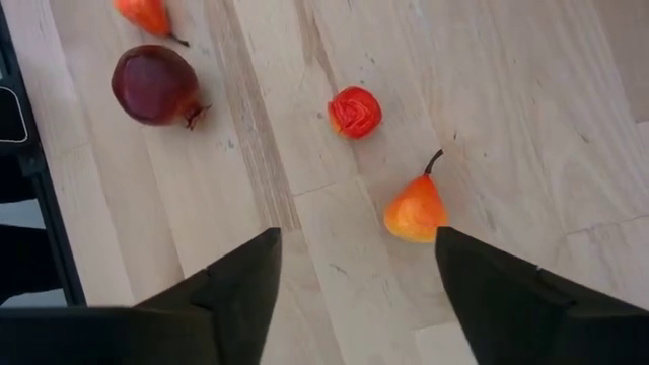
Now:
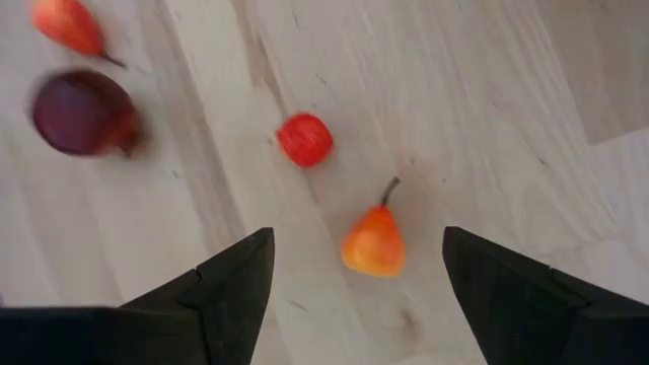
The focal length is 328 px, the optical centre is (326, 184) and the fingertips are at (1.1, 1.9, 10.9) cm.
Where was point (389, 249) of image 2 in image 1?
[430, 217]
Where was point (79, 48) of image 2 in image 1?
[149, 27]
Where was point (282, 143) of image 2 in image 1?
[333, 115]
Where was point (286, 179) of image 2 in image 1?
[334, 151]
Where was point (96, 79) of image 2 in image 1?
[168, 54]
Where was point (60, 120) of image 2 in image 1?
[137, 90]
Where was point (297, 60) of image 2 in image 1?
[349, 40]
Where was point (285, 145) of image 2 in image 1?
[337, 116]
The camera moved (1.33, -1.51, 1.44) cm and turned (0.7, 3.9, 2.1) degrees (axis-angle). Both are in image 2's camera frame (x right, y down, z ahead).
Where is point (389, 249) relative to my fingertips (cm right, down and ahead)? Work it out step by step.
Same point in image 1: (430, 217)
Lens distortion: small
Corrected for the turn = (430, 217) rotated by (-0.7, -3.9, -2.1) degrees = (407, 217)
Parallax in y = 217 - 249 = -32 px
Pixels from centre = 217 - 184 = 33 px
Depth = (focal length · move down - pixels from centre · move ahead) / parallax = (328 · (-1.51) - 33 · 1.44) / (-32) = (-495.28 - 47.52) / (-32) = -542.8 / (-32) = 17.0 cm
Right of the camera = (x - centre x) · depth / focal length = (389 - 326) · 17.0 / 328 = 3.3 cm
Down from the camera = (y - centre y) · depth / focal length = (249 - 184) · 17.0 / 328 = 3.4 cm
From the fingertips = (right, down, depth) - fingertips = (3.3, 3.4, 17.0) - (1.1, 1.9, 10.9) = (2.2, 1.5, 6.1) cm
Between the fingers? no
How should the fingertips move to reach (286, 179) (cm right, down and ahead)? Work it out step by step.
Same point in image 1: (334, 151)
Lens distortion: small
Corrected for the turn = (334, 151) rotated by (-0.7, -3.9, -2.1) degrees = (311, 155)
Parallax in x = 311 - 286 = 25 px
Pixels from centre = 311 - 326 = -15 px
Depth = (focal length · move right - pixels from centre · move ahead) / parallax = (328 · 1.33 - (-15) · 1.44) / 25 = (436.24 - (-21.6)) / 25 = 457.84 / 25 = 18.3 cm
Right of the camera = (x - centre x) · depth / focal length = (286 - 326) · 18.3 / 328 = -2.2 cm
Down from the camera = (y - centre y) · depth / focal length = (179 - 184) · 18.3 / 328 = -0.3 cm
From the fingertips = (right, down, depth) - fingertips = (-2.2, -0.3, 18.3) - (1.1, 1.9, 10.9) = (-3.3, -2.2, 7.4) cm
Between the fingers? no
